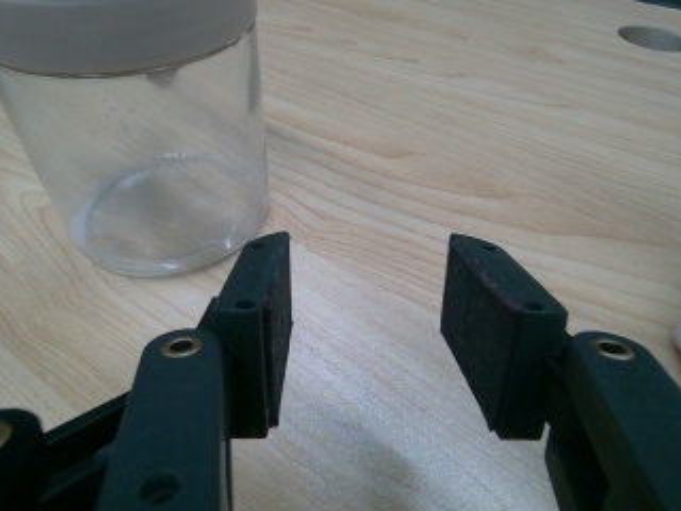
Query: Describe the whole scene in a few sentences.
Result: Two dark gripper jaws reach in from the bottom of the view, held open over a light wood-grain surface. A clear, empty-looking jar with a pale grey lid stands at the upper left. There is a round hole in the surface near the upper right corner, and a small bit of a pale object shows at the right edge.
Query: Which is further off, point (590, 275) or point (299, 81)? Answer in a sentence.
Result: My answer is point (299, 81).
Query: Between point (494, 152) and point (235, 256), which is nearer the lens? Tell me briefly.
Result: point (235, 256)
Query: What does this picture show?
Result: It shows an open dark gripper above a light wood-grain tabletop, with a clear lidded jar off to the left.
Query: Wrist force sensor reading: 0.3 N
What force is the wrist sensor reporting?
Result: The wrist sensor is reporting a force of 0.3 N.
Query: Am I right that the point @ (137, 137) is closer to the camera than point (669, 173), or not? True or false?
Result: true
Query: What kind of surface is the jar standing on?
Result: A light wood-grain tabletop
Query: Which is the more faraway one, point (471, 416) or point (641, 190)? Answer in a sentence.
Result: Point (641, 190) lies farther out.
